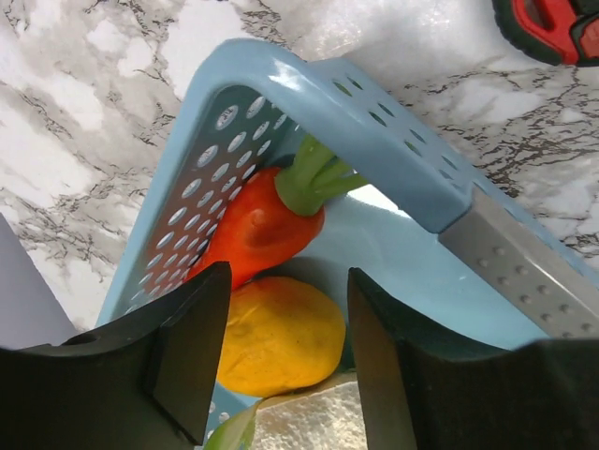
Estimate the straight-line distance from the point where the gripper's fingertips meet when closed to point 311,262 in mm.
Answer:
59

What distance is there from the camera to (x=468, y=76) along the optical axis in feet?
0.44

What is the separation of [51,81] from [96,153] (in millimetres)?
47

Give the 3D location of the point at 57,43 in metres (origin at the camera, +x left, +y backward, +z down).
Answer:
(0.137, -0.203, -0.104)

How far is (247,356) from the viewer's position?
7.08 inches

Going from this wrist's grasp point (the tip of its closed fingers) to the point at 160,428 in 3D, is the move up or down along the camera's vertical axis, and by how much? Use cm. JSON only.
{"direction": "down", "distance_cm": 2.4}

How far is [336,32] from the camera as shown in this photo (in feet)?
0.48

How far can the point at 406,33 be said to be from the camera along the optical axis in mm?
136

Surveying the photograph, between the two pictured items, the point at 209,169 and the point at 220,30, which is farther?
the point at 220,30

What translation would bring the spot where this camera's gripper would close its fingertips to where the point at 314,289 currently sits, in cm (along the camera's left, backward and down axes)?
(-1.3, -4.6, 1.3)

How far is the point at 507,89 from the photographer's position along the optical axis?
13.2cm

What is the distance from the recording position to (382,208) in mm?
173

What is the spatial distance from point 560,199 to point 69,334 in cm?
49.4

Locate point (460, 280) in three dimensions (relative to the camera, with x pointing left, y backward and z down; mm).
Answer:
(-76, -176, 25)

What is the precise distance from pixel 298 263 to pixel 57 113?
7.12 inches

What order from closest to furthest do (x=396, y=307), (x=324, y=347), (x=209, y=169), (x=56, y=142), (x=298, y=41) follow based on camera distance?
(x=396, y=307)
(x=209, y=169)
(x=298, y=41)
(x=324, y=347)
(x=56, y=142)

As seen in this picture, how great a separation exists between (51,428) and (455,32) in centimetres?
15.5

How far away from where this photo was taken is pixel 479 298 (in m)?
0.18

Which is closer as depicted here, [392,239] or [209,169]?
[209,169]

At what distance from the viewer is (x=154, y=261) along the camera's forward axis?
146 millimetres

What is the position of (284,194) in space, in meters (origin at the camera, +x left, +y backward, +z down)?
(0.007, -0.155, -0.015)

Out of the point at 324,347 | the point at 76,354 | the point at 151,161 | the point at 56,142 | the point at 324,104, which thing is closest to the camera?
the point at 76,354

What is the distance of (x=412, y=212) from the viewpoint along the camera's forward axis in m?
0.08

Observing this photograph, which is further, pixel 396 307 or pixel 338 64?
pixel 338 64

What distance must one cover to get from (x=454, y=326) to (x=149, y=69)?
0.21m

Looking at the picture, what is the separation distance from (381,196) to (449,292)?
6.0cm

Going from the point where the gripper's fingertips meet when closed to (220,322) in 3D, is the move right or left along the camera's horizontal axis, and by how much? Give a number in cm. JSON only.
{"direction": "left", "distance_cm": 2.2}
